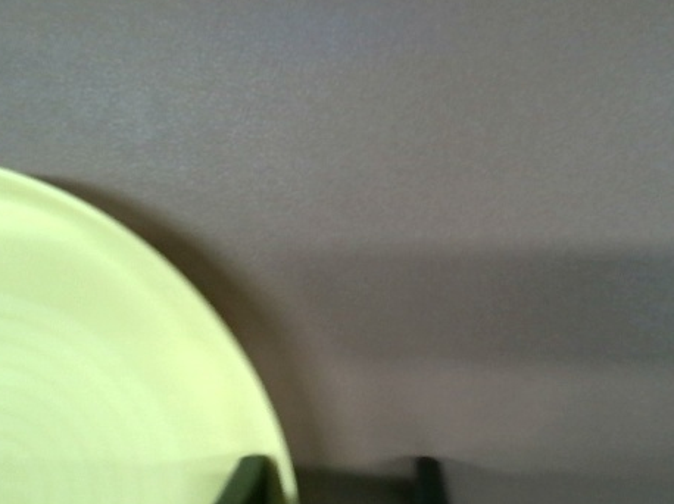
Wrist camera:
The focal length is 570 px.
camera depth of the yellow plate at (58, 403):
15.5 cm
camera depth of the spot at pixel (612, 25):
13.7 cm
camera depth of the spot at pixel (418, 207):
14.5 cm
